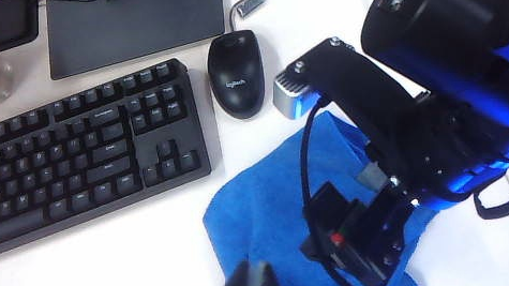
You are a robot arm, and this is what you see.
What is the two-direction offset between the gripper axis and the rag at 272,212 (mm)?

22 to the left / 261 down

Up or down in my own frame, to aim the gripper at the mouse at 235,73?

down

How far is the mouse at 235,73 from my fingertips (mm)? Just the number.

441

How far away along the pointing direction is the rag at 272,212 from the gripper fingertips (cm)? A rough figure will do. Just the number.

28

